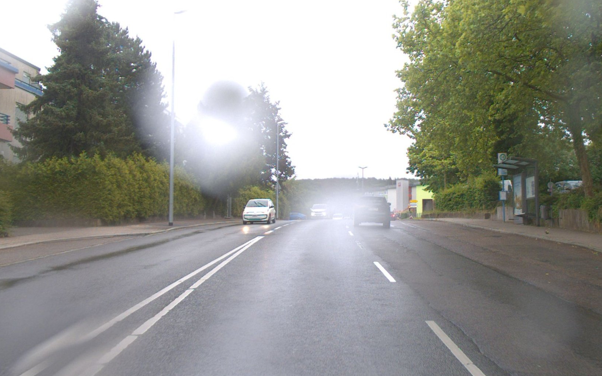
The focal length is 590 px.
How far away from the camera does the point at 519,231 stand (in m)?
22.7

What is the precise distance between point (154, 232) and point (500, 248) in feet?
42.9

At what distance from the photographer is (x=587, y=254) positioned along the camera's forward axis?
1442cm

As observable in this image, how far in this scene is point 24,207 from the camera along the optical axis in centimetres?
2589

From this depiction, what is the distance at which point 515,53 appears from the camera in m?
22.2

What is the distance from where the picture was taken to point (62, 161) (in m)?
25.9

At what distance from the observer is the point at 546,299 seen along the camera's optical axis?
27.7ft

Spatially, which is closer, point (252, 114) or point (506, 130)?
point (506, 130)

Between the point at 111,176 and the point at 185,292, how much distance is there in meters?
19.0

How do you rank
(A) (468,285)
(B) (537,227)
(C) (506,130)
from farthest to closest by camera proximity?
(C) (506,130) > (B) (537,227) > (A) (468,285)

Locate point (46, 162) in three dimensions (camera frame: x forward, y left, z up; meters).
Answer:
(27.78, 11.71, 1.15)

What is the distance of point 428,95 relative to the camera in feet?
73.9

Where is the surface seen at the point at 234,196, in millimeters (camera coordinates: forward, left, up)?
(54207, 5983, -759)

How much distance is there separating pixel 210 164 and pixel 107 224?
1801cm

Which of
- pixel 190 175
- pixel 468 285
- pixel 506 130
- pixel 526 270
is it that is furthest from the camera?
pixel 190 175

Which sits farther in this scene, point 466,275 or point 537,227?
point 537,227

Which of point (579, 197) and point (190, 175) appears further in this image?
point (190, 175)

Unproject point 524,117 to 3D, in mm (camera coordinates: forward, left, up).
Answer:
(29856, -11355, 3440)

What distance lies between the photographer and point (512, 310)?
24.7 ft

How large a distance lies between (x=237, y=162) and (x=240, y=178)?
155 cm

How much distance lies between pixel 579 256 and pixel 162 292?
10.3 metres

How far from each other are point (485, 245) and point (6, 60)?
32.3m

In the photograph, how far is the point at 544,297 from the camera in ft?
28.7
